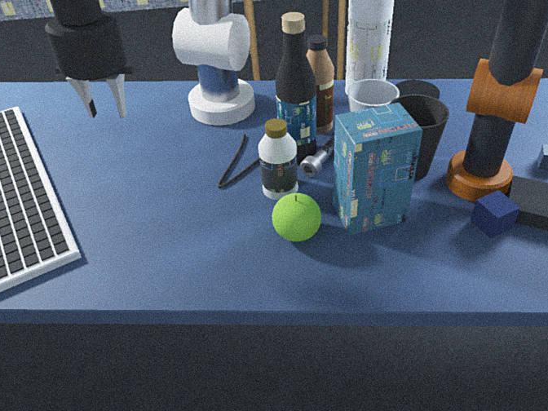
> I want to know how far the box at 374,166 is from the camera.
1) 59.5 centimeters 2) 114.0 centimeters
1
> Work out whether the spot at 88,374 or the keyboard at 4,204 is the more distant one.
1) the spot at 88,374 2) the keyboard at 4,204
1
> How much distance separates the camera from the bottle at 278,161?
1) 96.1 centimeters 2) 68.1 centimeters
2
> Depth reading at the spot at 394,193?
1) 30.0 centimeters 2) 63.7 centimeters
2
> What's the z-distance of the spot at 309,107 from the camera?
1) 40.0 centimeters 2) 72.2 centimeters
2
